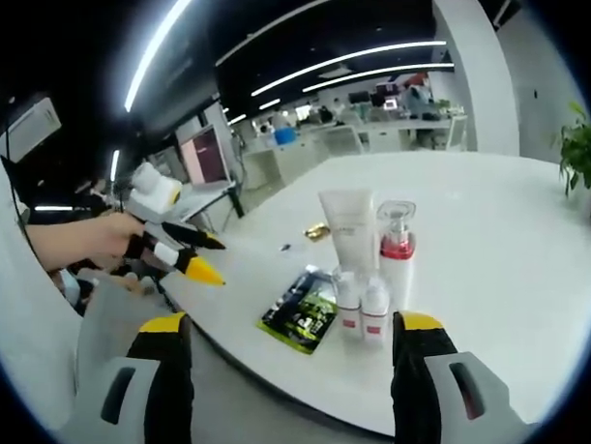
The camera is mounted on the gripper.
[request] What's the distance from my viewpoint to the spot at (373, 140)? (Unit: cm) Leave out the unit.
[reply] 219.1
[request] Could you work out the distance between the white tube @ (345, 229) and the spot at (319, 66)? (Unit: cm) Leave out the unit.
[reply] 507.6
[request] Camera-to-spot at (339, 372) range? (Unit: cm) Leave out the unit.
[reply] 19.9
[request] How much distance separates the camera from the white tube @ (345, 229)? (Unit: cm) Leave out the unit.
[reply] 22.4
[request] Is the spot at (457, 276) located more distant from the camera compared to the spot at (305, 224)?
[reply] no
[request] Looking at this photo, would you say the spot at (402, 308) is nearer to the camera than the spot at (145, 249)?
[reply] yes
[request] How far off is the spot at (339, 372) from the spot at (305, 224)? (Unit: cm) Leave out the unit.
[reply] 41.7
[request] Depth of the spot at (319, 66) from the viewer? (Unit: cm) Leave out the unit.
[reply] 373.7
